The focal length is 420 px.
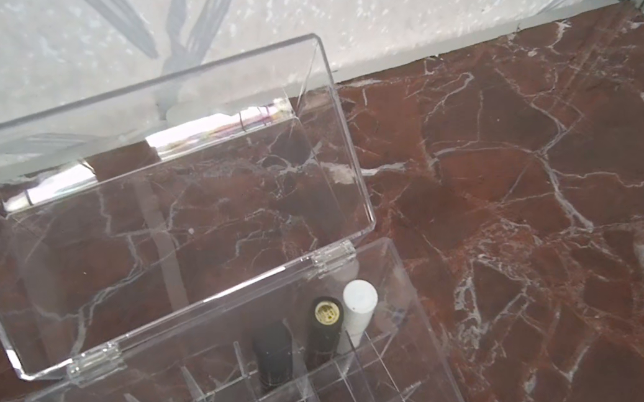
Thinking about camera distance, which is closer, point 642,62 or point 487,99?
point 487,99

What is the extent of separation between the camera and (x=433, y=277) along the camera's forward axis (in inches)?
12.48

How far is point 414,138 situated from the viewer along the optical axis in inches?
15.82

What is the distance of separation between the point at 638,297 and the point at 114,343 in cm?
36.2

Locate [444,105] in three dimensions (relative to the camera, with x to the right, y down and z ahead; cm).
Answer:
(11.9, -8.4, 43.0)

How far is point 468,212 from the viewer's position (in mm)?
356

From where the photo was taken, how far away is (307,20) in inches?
16.81

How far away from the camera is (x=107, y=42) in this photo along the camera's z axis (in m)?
0.353

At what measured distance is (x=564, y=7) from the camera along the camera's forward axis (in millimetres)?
589

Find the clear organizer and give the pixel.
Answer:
(435, 355)

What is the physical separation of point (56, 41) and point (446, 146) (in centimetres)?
33.4

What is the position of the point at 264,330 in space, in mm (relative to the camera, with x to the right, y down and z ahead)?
(-29, 62, 203)

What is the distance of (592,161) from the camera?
0.401m

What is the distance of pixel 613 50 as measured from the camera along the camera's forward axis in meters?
0.502

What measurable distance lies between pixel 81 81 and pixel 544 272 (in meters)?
0.406

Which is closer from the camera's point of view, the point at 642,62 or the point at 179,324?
the point at 179,324

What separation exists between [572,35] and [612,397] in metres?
0.389

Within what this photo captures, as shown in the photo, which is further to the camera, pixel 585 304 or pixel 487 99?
pixel 487 99
